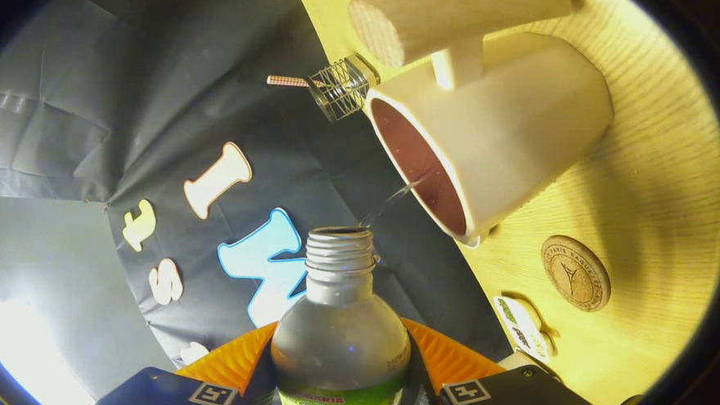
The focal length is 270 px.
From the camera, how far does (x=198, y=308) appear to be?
77.2cm

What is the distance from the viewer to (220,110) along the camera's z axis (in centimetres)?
80.7

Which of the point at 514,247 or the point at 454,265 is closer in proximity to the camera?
the point at 514,247

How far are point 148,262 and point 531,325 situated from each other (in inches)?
50.95

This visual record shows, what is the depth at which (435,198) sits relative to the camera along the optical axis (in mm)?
144

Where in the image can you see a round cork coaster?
(576, 273)

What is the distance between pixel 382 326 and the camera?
100 mm

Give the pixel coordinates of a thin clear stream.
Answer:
(392, 202)

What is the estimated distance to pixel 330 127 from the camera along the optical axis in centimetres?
75.2

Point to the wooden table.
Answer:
[662, 181]

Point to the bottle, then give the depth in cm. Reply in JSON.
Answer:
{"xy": [340, 357], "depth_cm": 8.7}

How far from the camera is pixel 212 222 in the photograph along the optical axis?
799 millimetres

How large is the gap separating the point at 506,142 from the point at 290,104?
832 millimetres

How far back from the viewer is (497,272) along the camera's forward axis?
15.77 inches

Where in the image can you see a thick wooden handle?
(456,13)

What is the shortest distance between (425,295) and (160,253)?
99.3 centimetres

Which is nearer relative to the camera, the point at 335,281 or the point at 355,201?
the point at 335,281

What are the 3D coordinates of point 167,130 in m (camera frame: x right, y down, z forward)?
(-0.723, -0.329, 0.796)

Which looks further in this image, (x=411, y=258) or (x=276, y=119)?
(x=276, y=119)

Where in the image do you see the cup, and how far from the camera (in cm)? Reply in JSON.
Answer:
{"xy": [506, 141], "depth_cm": 8.3}

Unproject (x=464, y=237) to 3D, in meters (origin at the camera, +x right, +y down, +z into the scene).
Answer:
(0.049, 0.018, 0.117)

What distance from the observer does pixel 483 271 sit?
465 millimetres

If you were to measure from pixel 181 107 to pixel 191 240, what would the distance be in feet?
1.824
